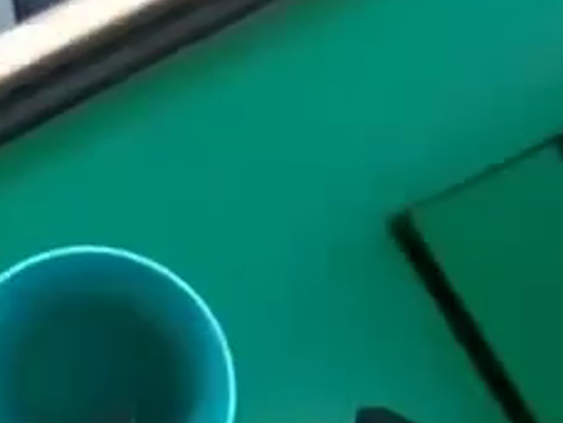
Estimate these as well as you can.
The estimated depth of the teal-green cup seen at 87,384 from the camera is 326 millimeters.
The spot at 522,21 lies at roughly 409 millimeters from the camera.
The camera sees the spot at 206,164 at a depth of 364 millimeters.
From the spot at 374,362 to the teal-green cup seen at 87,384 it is 127 millimeters.
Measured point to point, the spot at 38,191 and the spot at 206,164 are 76 millimeters apart.
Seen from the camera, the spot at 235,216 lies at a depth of 362 millimeters.
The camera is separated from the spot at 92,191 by 352 millimeters.
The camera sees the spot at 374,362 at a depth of 360 millimeters.
